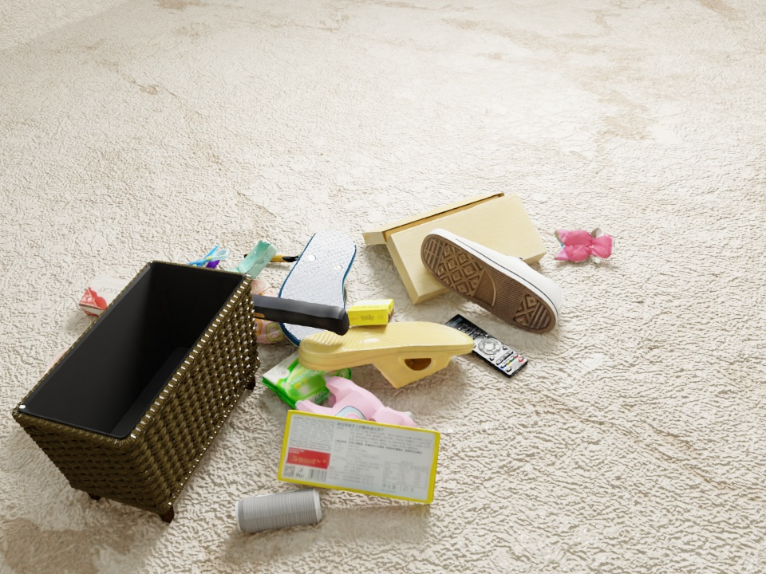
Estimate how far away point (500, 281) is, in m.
1.14
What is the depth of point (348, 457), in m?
0.93
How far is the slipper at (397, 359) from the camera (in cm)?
109.7
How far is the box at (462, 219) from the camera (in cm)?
131.4
